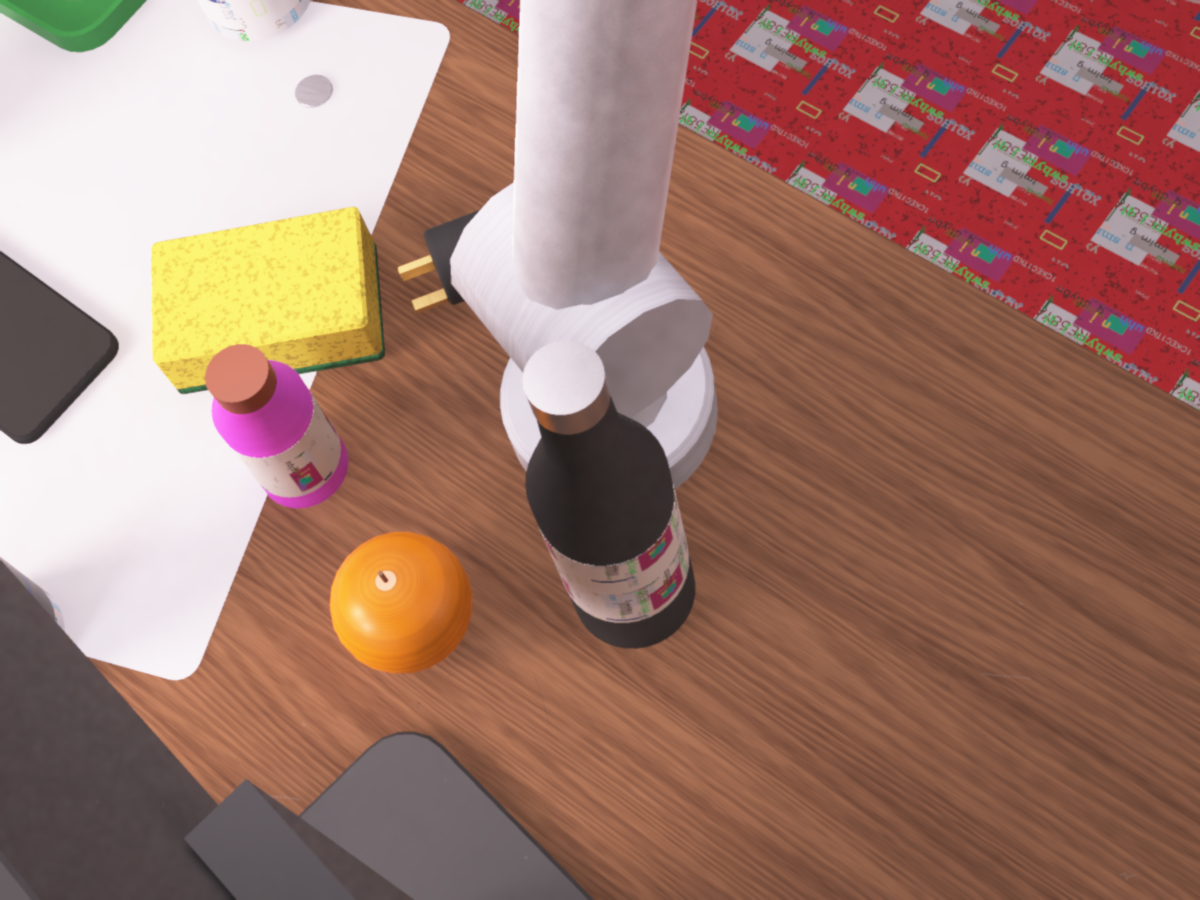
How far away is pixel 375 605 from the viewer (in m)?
0.763

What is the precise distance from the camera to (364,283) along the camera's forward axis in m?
0.861

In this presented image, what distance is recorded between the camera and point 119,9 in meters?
0.992

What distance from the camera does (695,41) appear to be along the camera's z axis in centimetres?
202.6

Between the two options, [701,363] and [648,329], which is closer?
[648,329]

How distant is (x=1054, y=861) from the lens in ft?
2.418

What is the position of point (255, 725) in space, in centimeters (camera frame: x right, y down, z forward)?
(-16.7, 13.3, 81.1)

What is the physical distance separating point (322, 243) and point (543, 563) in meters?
0.206

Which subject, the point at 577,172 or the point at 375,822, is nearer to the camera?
the point at 577,172

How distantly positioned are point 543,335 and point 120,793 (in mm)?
290

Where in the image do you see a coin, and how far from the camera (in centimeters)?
(313, 91), 96.0 centimeters

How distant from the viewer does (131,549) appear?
33.77 inches

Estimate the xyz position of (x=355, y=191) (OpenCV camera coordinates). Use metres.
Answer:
(-0.136, -0.144, 0.931)

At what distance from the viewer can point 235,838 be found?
0.501 meters

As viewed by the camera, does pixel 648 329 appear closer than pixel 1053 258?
Yes

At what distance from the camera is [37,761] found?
415 mm

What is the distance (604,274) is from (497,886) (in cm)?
28.2

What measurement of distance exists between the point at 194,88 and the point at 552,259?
39.3 centimetres
